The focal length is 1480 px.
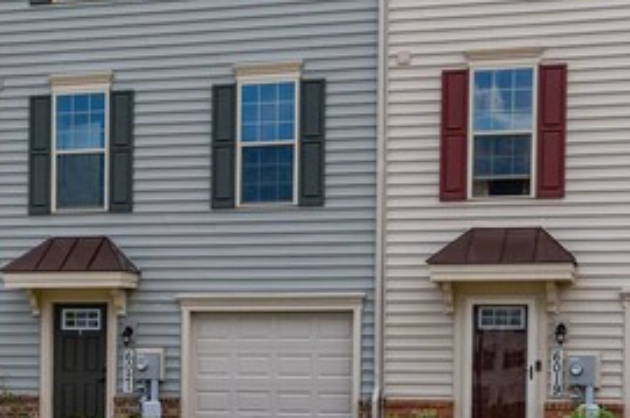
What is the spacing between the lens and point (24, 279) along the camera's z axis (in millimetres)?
21923

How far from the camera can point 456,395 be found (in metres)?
20.9

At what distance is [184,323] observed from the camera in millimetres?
21994

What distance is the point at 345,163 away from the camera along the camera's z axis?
21459 mm

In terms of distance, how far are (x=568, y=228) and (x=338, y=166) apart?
3320 millimetres

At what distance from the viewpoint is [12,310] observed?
2264cm

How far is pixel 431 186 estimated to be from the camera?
21126mm

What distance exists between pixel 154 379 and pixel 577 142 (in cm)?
697

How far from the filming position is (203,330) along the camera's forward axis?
2212 centimetres

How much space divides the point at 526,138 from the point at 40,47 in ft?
24.7

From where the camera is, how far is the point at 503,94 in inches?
826

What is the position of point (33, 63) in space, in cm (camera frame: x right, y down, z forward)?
(-436, -225, 2271)

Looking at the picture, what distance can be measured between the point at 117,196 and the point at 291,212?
8.99 feet

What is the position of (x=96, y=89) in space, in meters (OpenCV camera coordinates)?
(-3.34, -1.83, 22.49)

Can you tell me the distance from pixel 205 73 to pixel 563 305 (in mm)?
6146

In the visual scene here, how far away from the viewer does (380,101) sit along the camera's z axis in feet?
69.8

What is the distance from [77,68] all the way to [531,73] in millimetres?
6834

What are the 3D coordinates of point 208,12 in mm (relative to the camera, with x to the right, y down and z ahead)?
(-1593, -2939, 22064)
